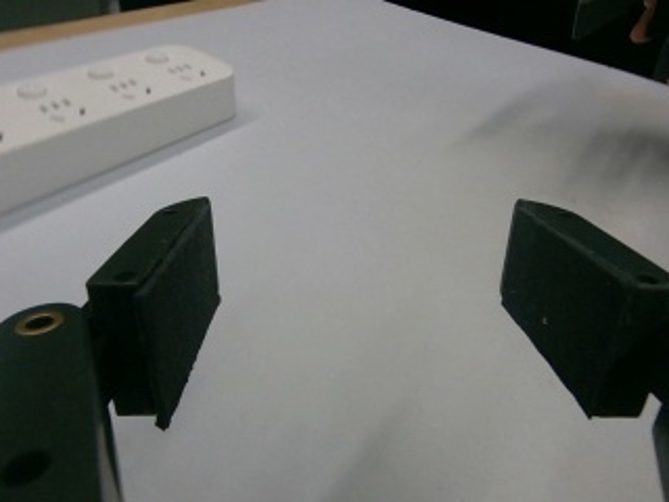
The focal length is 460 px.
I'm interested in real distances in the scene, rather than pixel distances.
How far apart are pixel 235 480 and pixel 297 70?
1.161 ft

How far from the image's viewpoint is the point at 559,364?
95mm

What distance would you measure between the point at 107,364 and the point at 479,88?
0.428 metres

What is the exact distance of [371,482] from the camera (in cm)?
14.7

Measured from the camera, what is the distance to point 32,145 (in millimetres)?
216

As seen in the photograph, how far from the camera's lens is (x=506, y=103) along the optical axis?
40.7 centimetres

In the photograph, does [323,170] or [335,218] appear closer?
[335,218]

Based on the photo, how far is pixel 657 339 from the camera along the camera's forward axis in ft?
0.257

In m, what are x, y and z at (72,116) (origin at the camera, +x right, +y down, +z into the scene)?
(-0.139, -0.072, 0.237)

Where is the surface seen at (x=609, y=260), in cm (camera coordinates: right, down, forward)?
(5.0, 0.2, 8.3)

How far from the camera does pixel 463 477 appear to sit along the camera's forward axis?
0.152m

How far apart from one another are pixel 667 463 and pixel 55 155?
0.860 ft

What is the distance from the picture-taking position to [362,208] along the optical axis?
26.3 cm

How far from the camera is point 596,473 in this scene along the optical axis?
0.159m

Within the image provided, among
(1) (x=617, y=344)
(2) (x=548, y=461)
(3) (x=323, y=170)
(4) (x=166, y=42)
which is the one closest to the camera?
(1) (x=617, y=344)

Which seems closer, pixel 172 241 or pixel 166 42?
pixel 172 241

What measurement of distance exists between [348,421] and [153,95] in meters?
0.216

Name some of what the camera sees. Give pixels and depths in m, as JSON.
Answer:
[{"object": "power strip", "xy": [42, 130], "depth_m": 0.224}]
